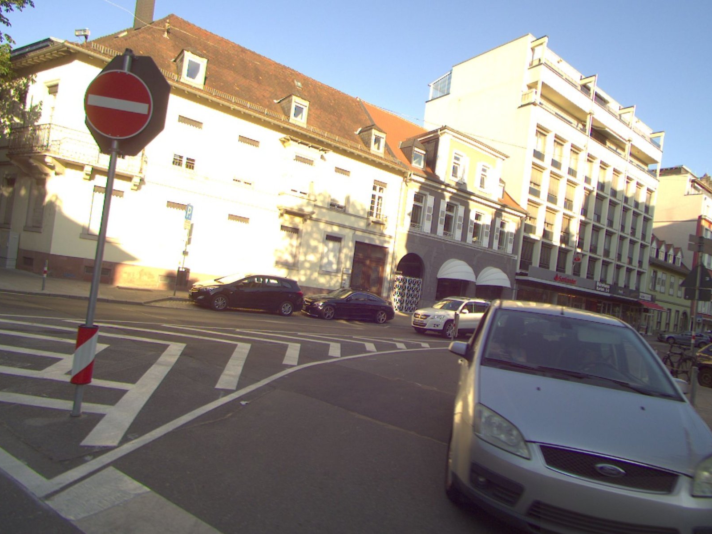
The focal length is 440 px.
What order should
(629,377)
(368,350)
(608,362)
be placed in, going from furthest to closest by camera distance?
(368,350) > (608,362) > (629,377)

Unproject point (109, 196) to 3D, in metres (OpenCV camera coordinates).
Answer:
(-9.87, -2.72, 17.96)

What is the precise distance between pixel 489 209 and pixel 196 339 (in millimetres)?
26509

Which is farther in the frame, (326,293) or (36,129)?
(326,293)

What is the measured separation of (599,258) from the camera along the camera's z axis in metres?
41.3

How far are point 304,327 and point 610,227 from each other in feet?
127

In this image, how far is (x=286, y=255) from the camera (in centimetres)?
2261

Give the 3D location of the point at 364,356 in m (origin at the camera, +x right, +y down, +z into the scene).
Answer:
(0.21, 1.98, 10.08)

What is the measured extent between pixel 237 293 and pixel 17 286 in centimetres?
671

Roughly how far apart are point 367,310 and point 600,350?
1577cm

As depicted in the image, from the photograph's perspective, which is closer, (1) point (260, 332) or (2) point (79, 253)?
(1) point (260, 332)

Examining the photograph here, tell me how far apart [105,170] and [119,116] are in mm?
15266

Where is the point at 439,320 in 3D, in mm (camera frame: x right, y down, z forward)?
(3286, 2011, 16992)

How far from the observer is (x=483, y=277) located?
3088cm

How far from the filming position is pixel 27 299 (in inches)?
473

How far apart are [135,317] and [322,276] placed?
1303 cm

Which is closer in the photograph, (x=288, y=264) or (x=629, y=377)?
(x=629, y=377)

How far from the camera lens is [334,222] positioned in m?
24.0

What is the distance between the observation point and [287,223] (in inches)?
881

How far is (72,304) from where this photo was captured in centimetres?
1239

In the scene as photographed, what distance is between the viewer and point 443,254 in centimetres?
2905

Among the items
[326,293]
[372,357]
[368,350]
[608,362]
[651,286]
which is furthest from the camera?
[651,286]

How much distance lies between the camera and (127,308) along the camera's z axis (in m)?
13.3
